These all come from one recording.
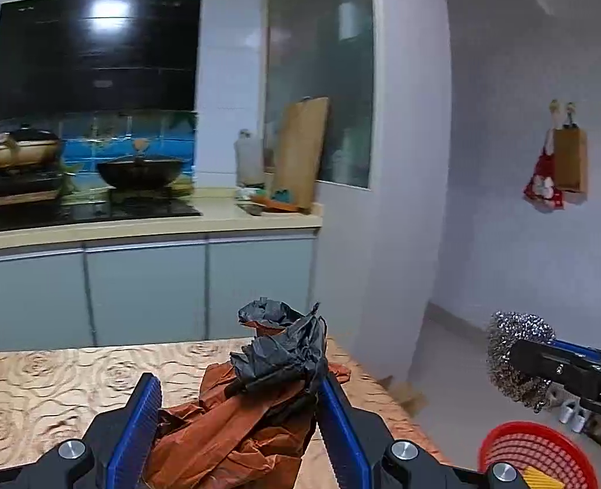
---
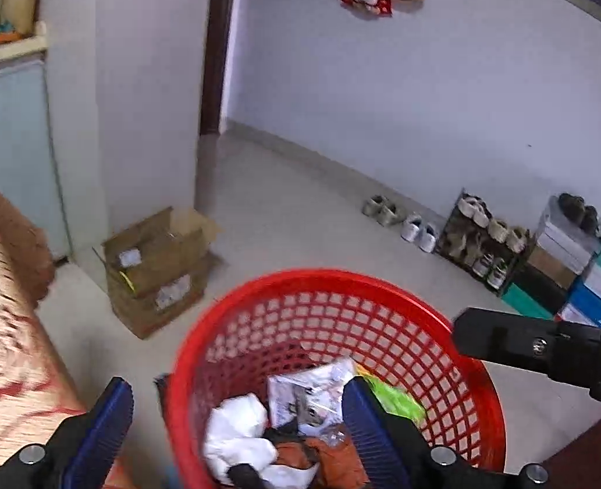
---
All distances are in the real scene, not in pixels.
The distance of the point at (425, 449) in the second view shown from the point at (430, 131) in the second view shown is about 178 centimeters.
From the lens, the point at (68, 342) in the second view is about 83 centimeters away.
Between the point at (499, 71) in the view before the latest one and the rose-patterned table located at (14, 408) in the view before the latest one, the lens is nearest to the rose-patterned table located at (14, 408) in the view before the latest one.
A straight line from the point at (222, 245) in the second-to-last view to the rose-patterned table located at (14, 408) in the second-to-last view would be 79 centimeters long.
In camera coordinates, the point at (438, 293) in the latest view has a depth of 139 centimeters.
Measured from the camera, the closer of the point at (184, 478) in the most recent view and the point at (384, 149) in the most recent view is the point at (184, 478) in the most recent view.
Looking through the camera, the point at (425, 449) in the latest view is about 8 centimeters away.
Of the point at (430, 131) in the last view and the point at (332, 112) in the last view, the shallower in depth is the point at (430, 131) in the last view.
